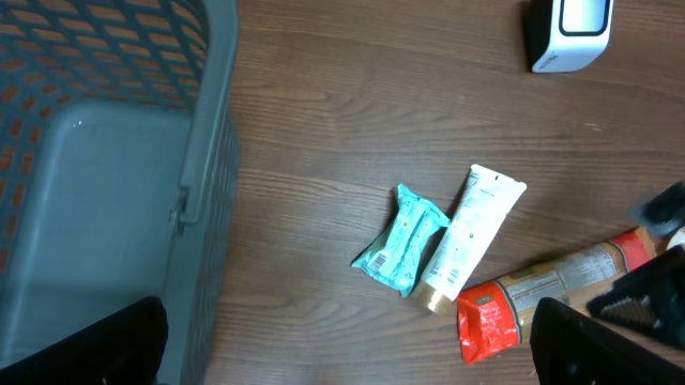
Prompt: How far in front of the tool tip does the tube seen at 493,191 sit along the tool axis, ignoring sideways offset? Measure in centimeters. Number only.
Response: 34.6

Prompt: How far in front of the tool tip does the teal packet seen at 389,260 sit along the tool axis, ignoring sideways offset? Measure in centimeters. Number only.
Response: 29.0

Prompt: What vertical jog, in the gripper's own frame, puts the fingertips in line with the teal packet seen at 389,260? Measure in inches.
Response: down: 7.8

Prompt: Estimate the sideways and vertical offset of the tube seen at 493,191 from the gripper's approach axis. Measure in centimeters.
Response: right: 19.9; down: 12.9

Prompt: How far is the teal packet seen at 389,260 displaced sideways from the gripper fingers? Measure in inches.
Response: right: 2.2

